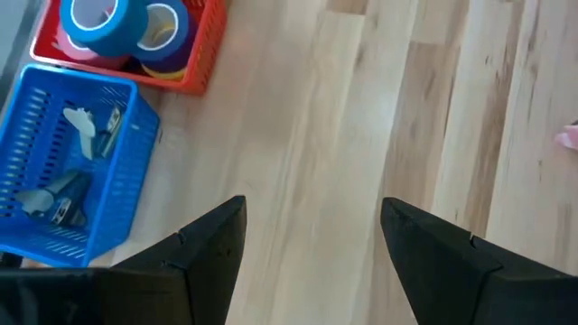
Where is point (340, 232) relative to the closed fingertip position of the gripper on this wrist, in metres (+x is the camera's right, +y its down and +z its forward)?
(0.032, 0.038, 0.139)

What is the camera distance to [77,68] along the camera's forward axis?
0.242m

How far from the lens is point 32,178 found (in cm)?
26.9

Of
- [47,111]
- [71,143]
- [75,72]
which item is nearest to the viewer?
[75,72]

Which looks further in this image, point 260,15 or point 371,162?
point 260,15

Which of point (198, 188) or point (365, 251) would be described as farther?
point (198, 188)

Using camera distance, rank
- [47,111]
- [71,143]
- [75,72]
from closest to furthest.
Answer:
1. [75,72]
2. [47,111]
3. [71,143]

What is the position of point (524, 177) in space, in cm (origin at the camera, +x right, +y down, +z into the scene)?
(18.9, 1.0, 23.4)

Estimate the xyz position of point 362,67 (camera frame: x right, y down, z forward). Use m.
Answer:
(0.066, -0.089, 0.267)

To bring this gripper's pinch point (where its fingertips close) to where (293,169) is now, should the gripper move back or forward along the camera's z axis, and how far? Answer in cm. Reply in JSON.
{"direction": "forward", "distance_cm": 15.3}

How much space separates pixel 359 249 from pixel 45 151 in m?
0.304

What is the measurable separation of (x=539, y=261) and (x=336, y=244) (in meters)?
0.156

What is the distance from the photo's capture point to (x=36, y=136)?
0.870ft

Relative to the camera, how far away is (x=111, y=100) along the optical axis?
0.913ft

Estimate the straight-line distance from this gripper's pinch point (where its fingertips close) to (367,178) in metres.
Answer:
0.153

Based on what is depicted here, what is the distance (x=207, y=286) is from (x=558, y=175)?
284 millimetres

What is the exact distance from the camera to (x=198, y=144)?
0.279m

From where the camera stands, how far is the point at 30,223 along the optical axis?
0.266m

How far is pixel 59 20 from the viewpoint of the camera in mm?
261

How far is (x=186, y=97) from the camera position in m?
0.288

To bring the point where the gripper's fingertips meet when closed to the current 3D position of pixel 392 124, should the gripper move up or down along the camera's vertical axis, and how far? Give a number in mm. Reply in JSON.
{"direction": "up", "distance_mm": 55}

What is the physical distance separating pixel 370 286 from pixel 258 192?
0.123 m

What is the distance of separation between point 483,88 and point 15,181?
418 mm

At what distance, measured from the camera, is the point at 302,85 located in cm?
27.3

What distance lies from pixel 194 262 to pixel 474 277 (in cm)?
5.9

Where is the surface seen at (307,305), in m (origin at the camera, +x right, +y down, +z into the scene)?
(0.014, 0.118, 0.244)
